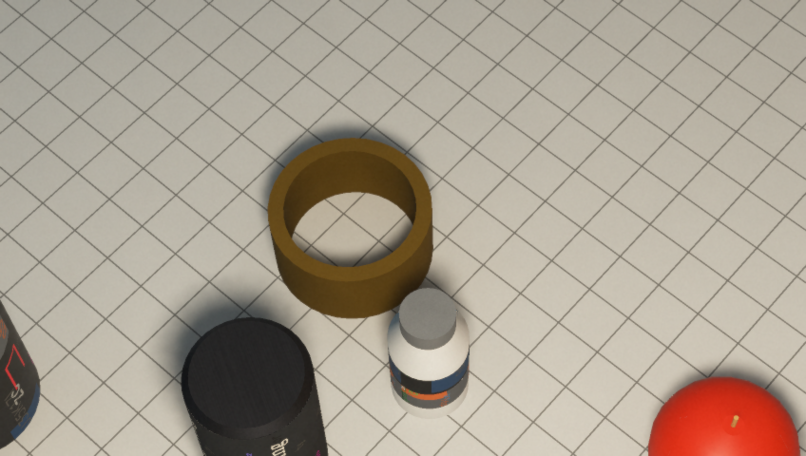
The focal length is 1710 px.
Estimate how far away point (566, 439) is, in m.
0.954
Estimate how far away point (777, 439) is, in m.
0.879
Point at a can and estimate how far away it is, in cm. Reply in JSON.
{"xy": [253, 391], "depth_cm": 84.1}
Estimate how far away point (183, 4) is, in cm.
110.6
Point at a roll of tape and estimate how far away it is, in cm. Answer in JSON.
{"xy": [338, 178], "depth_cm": 101.8}
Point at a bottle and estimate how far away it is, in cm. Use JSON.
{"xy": [429, 354], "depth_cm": 90.0}
